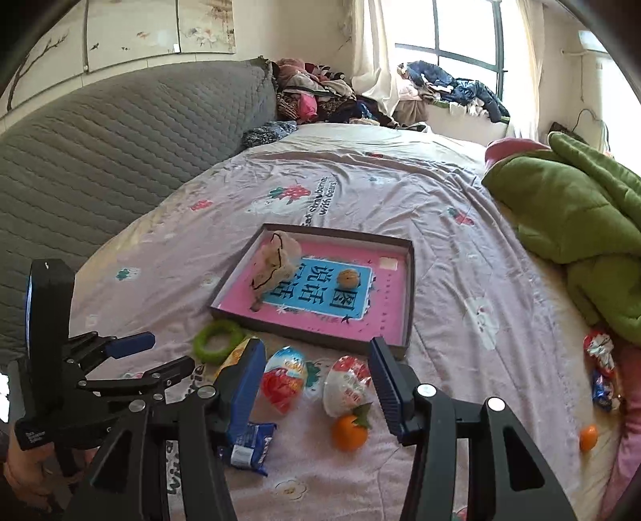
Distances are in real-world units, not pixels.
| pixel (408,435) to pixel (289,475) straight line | 8.5 inches |
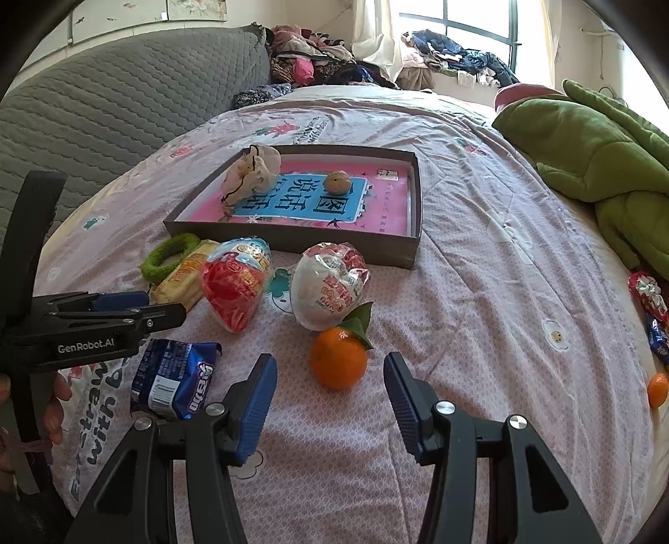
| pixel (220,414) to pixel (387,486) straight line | 4.3 inches |
